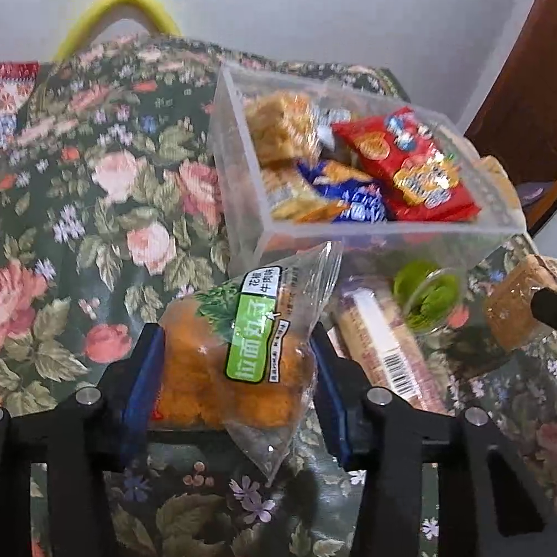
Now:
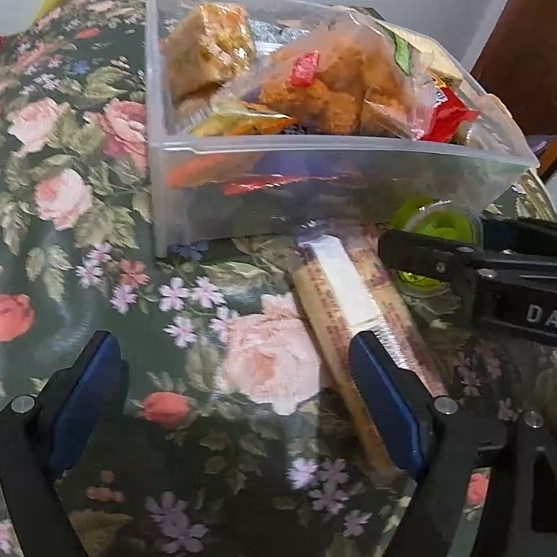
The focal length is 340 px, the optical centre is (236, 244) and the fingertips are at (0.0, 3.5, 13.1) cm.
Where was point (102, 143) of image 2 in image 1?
[180, 200]
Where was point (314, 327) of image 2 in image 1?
[351, 354]
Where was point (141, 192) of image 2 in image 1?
[215, 246]
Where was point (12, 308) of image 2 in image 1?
[111, 335]
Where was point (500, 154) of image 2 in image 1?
[493, 227]
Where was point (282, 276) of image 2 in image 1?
[328, 316]
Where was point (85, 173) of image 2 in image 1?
[169, 226]
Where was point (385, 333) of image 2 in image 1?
[400, 360]
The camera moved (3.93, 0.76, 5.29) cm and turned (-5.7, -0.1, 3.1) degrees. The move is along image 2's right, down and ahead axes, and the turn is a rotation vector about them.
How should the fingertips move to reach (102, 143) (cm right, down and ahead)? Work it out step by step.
In image 1: (180, 200)
Lens distortion: too large to triangulate
Depth by eye ≈ 19.0 cm
Right of the camera ≈ -8.2 cm
Down from the camera ≈ -6.2 cm
Offset = (right, down, depth) − fingertips = (-8.2, -6.2, 19.0) − (0.0, 3.5, 13.1) = (-8.2, -9.7, 5.9) cm
Between the fingers? no
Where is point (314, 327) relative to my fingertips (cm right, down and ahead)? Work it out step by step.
In image 1: (351, 354)
Lens distortion: too large to triangulate
Depth by eye ≈ 14.3 cm
Right of the camera ≈ 3.4 cm
Down from the camera ≈ 3.7 cm
Offset = (right, down, depth) − fingertips = (3.4, 3.7, 14.3) − (0.0, 3.5, 13.1) = (3.4, 0.2, 1.2) cm
Between the fingers? maybe
